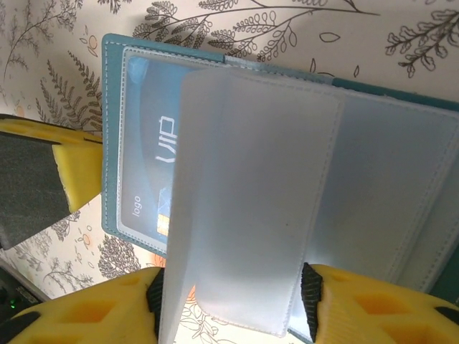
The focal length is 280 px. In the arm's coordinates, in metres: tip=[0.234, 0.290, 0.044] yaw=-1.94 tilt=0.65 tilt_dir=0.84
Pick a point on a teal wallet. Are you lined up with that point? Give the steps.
Teal wallet: pixel (285, 168)
Spot straight below the gripper: (241, 273)
Error right in the image ≈ 0.013 m
Error up in the image ≈ 0.037 m
Image right, in the arm's axes = (cos(yaw), sin(yaw)) = (cos(-1.94), sin(-1.94)) = (-0.361, -0.933)
Image up, in the arm's axes = (-sin(yaw), cos(yaw)) = (0.933, -0.361)
Move = error right × image right + error up × image up = 0.013 × (-0.361, -0.933) + 0.037 × (0.933, -0.361) = (0.030, -0.025) m
Goal = tip + move = (0.234, 0.290) + (0.030, -0.025) = (0.264, 0.265) m
Length of the move = √(0.030² + (-0.025)²) = 0.039 m
Lined up (within 0.02 m)? 0.039 ≥ 0.02, so no
